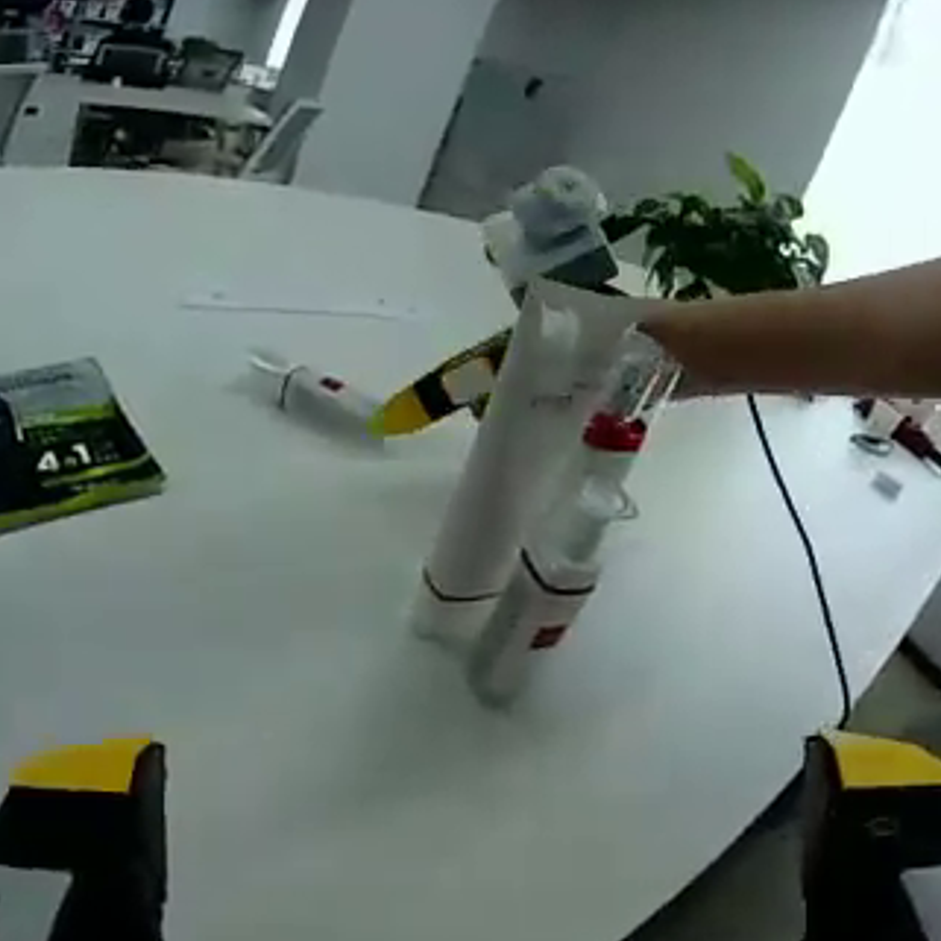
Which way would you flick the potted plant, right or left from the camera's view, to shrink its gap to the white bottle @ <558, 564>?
left
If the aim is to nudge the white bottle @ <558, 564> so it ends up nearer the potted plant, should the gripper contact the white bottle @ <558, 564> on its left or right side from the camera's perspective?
left
